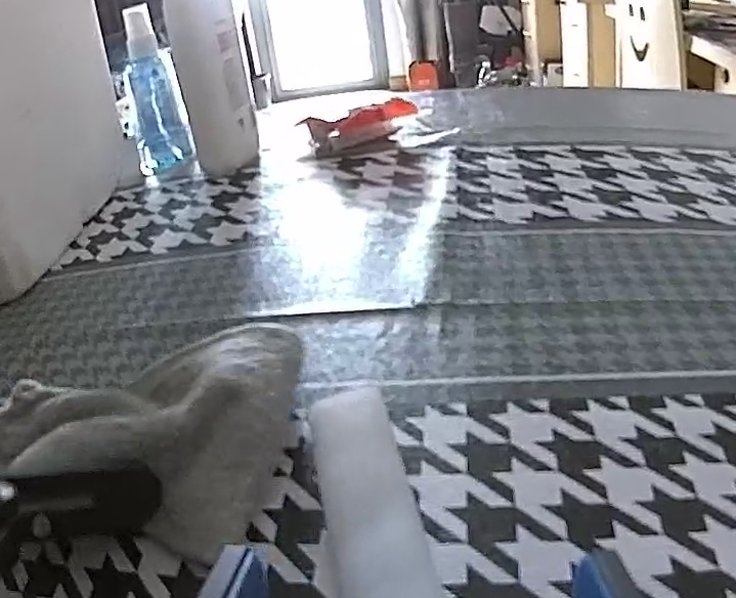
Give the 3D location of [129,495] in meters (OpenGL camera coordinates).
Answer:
(-0.063, -0.049, -0.149)

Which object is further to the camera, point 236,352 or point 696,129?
point 696,129

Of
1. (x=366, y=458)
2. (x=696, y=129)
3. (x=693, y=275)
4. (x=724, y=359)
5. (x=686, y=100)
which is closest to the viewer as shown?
(x=366, y=458)

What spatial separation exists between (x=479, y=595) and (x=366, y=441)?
0.163 ft

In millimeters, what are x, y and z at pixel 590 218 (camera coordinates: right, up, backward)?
(102, 40, -279)

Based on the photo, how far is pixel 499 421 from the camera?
0.567 feet

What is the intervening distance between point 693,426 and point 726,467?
0.057 feet

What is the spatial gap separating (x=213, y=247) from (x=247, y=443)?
0.164 meters

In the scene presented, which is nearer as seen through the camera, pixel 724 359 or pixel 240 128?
pixel 724 359

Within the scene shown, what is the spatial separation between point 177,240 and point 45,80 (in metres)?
0.135

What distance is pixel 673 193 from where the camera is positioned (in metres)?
0.298

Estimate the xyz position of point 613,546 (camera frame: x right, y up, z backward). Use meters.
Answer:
(0.057, -0.057, -0.130)

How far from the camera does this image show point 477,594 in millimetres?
126

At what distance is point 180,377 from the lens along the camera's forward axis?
0.180m

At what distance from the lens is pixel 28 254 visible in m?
0.305

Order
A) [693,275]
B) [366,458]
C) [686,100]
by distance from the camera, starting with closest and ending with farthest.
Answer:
[366,458]
[693,275]
[686,100]

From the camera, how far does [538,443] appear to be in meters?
0.163

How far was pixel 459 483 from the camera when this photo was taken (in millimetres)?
155

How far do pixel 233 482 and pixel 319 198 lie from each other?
0.688 feet

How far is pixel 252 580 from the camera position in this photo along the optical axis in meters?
0.100

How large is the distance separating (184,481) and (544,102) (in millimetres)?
411

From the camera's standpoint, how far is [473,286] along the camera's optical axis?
9.35 inches

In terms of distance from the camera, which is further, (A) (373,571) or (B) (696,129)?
(B) (696,129)
